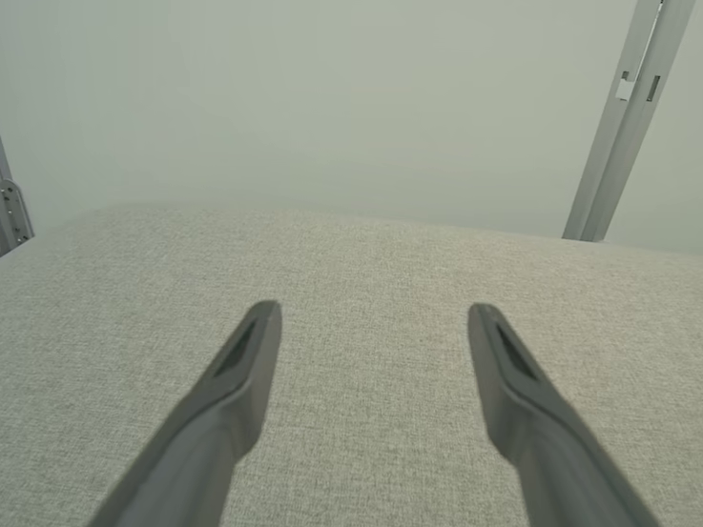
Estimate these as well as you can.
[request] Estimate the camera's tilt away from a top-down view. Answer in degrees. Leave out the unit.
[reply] 58
